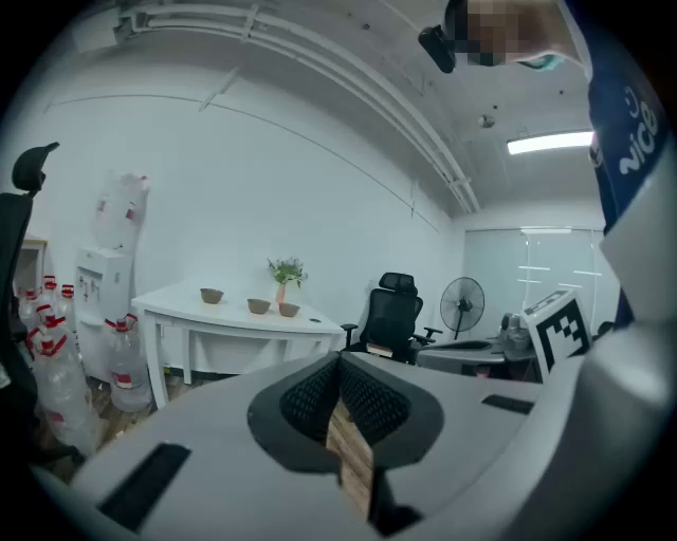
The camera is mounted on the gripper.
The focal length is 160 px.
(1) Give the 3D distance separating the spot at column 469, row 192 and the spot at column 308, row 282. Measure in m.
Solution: It's about 2.77 metres.
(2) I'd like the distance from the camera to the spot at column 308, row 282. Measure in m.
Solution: Roughly 1.29 metres.
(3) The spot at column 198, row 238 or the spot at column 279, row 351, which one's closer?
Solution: Pretty sure it's the spot at column 198, row 238.
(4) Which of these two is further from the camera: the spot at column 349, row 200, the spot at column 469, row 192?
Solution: The spot at column 469, row 192 is further away.
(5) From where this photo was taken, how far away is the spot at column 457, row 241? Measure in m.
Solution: Roughly 2.54 metres from the viewpoint.
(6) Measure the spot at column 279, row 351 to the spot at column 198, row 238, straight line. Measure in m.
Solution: It comes to 1.05 metres.
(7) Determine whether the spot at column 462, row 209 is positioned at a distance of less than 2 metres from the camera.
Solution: No
